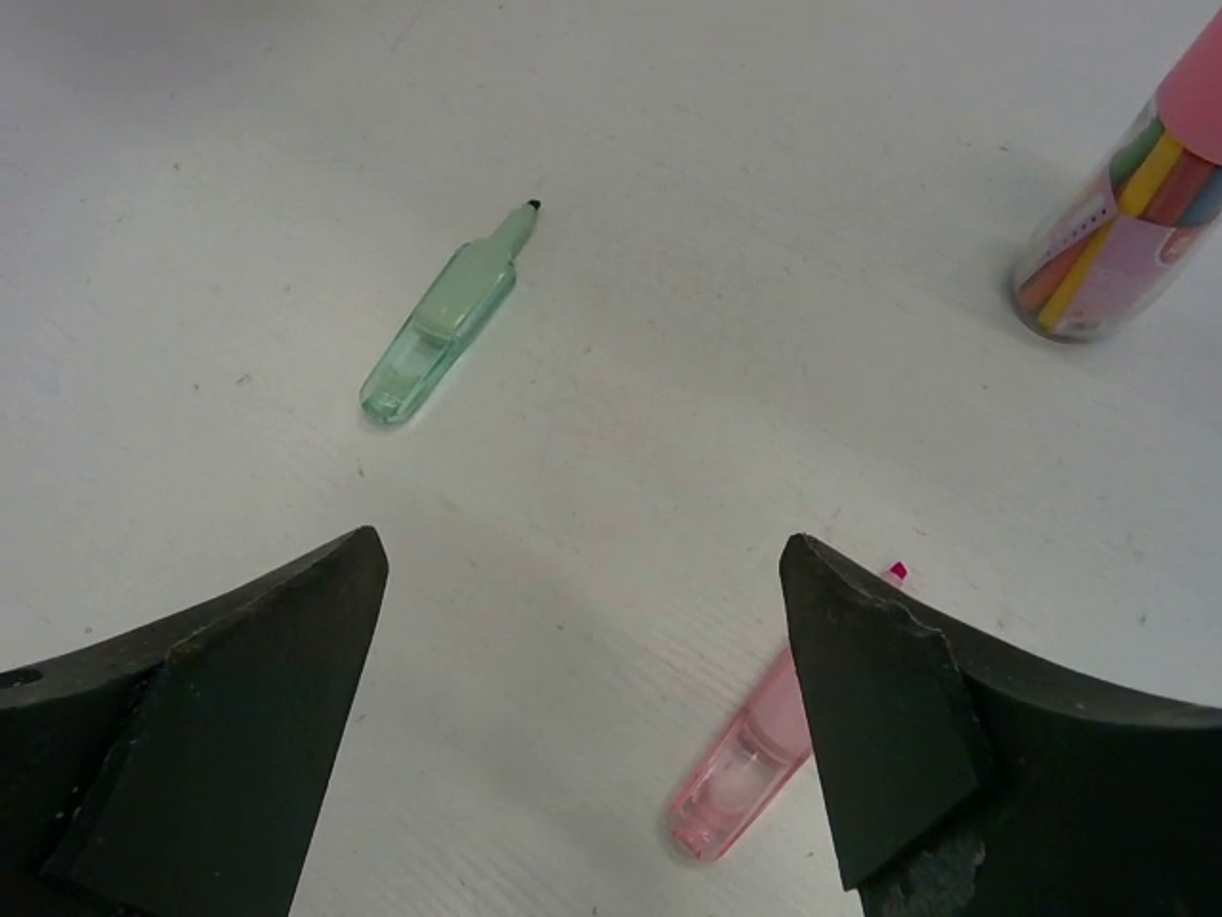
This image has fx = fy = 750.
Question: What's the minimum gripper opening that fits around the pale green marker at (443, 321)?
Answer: Around 2.6 centimetres, I'd say.

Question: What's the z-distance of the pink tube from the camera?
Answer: Estimated at 23.6 centimetres.

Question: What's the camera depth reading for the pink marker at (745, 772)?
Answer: It's about 23.2 centimetres away.

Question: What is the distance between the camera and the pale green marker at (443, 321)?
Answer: I'd estimate 29.2 centimetres.

